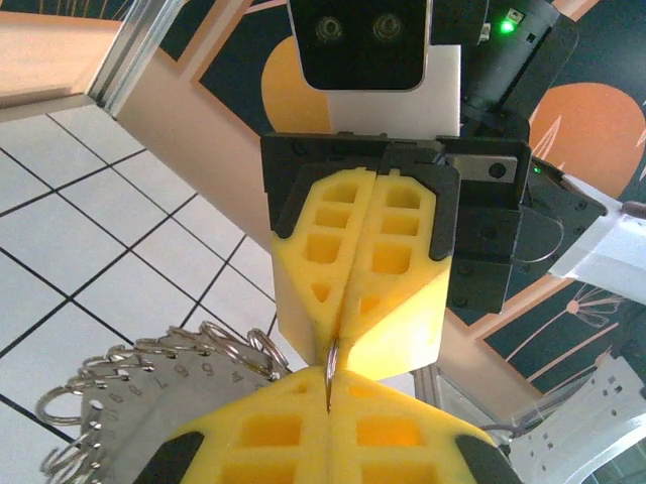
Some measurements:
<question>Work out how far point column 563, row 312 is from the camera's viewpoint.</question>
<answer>29.0in</answer>
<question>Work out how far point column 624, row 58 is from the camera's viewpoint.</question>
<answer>21.5in</answer>
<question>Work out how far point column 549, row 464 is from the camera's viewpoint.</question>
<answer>17.4in</answer>
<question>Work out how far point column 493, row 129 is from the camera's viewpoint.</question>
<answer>8.4in</answer>
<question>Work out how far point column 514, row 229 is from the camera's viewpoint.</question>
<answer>6.0in</answer>
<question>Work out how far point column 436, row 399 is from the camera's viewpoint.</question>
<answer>29.0in</answer>
